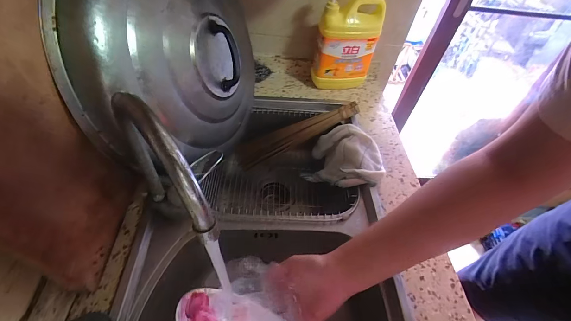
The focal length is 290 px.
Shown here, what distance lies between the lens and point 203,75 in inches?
18.16

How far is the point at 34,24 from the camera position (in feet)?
0.995

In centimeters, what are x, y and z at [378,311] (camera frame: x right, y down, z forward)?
(23.3, 37.7, 71.6)

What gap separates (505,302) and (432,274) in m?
0.295

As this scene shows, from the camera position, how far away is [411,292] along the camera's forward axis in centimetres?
45.1

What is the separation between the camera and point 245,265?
0.479 metres

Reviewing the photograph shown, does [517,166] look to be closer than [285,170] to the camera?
Yes

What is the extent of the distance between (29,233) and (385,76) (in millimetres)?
831

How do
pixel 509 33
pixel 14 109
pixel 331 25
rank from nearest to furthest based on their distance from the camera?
pixel 14 109 < pixel 331 25 < pixel 509 33

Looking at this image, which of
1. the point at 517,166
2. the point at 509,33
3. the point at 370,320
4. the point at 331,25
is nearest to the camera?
the point at 517,166

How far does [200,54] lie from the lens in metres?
0.454

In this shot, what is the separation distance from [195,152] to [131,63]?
0.553 ft

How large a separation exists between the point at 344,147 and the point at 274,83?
28.7 cm

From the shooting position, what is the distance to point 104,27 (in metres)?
0.332

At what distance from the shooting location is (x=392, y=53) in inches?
31.28

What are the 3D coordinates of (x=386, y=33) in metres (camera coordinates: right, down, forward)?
(0.268, -0.337, 0.762)

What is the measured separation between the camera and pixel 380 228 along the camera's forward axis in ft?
1.339

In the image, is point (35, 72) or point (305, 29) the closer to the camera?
point (35, 72)

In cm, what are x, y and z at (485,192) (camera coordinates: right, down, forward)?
(26.2, 4.2, 37.6)

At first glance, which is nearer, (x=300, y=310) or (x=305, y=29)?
(x=300, y=310)

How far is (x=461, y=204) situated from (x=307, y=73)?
560mm

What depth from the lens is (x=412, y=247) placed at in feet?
1.301

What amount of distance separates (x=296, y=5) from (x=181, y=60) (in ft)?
1.333
